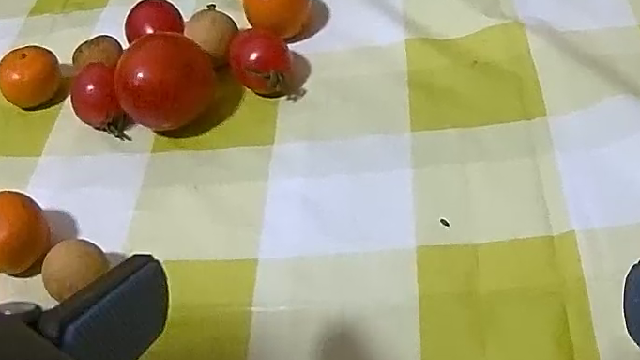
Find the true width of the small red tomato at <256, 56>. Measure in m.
0.028 m
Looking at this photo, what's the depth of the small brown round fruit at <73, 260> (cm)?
22.7 cm
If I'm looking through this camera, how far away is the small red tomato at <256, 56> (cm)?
30.0 cm
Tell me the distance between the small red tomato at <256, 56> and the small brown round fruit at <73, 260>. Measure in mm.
119 mm
